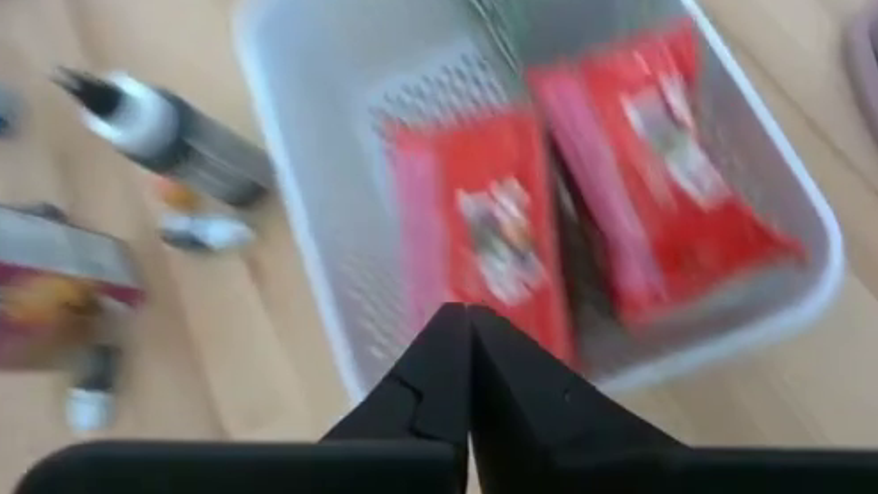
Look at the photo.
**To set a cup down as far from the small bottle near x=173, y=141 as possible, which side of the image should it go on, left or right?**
right

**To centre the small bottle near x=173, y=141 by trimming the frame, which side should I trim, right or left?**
right

